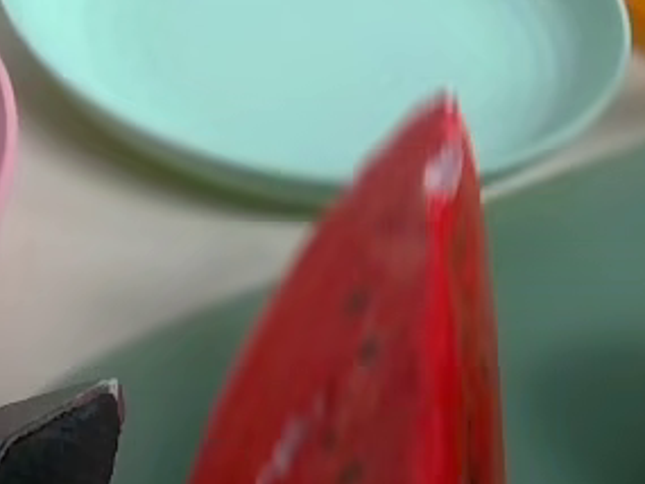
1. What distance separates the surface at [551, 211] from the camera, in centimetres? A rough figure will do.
26 centimetres
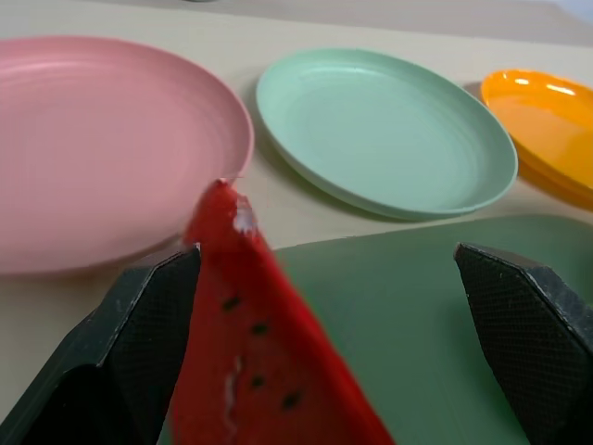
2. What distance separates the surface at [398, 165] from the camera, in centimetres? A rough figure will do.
27 centimetres
